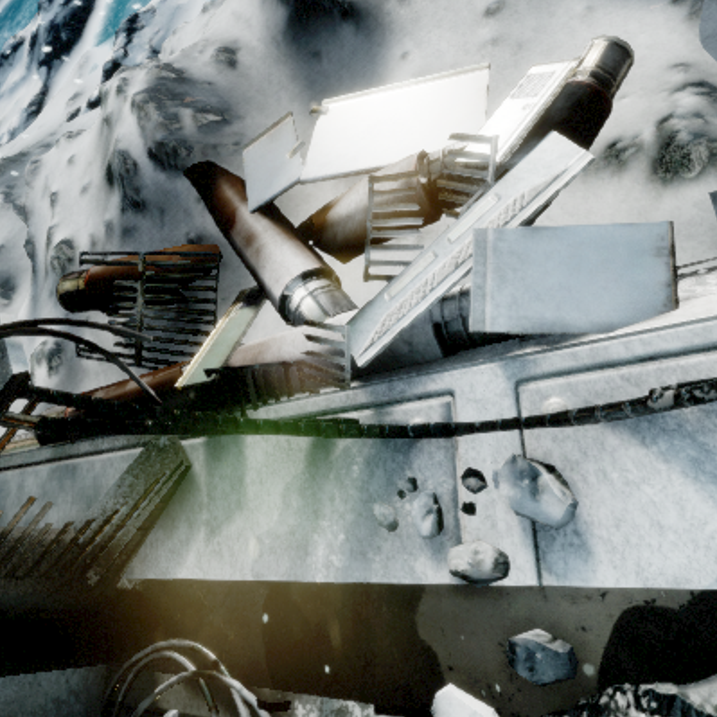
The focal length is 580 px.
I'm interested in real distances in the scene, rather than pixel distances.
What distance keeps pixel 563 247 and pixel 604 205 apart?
466mm

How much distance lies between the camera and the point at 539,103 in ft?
6.39

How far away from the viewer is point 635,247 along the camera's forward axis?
1.63 meters

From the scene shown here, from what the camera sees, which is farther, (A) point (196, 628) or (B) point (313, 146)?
(B) point (313, 146)

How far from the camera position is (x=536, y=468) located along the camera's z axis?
4.97ft

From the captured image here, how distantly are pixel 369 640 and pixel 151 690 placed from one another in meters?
0.92

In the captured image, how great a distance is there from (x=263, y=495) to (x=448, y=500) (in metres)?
0.70

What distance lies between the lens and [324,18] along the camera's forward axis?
3207mm

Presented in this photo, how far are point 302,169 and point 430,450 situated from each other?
1.44 meters

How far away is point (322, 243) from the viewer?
7.93ft

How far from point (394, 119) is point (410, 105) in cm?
10

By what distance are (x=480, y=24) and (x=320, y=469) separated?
87.3 inches

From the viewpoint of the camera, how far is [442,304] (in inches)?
74.7

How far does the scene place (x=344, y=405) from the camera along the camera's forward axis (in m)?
1.98

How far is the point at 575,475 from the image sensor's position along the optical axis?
1.52m

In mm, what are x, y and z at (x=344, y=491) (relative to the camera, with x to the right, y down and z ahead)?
(-51, 419, 1879)

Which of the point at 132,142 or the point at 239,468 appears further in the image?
the point at 132,142

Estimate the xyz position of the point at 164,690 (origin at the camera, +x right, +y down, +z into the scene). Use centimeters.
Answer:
(-67, 113, 202)

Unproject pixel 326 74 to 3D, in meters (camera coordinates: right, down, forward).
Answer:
(-0.19, -1.63, 3.17)

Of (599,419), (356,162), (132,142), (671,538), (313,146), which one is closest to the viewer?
(671,538)

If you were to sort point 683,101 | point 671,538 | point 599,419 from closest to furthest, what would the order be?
point 671,538 < point 599,419 < point 683,101

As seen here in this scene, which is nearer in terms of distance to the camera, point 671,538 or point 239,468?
point 671,538

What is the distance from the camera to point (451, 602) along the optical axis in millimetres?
1598
